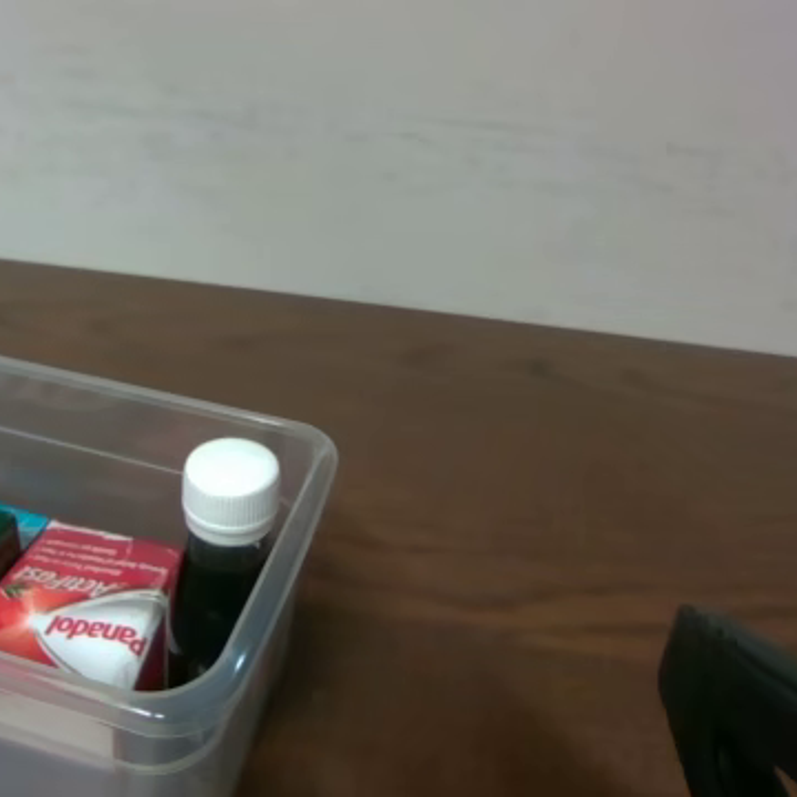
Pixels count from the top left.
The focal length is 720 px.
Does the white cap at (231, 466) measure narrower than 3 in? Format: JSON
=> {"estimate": true}
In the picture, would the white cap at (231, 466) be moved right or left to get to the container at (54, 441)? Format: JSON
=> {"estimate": "left"}
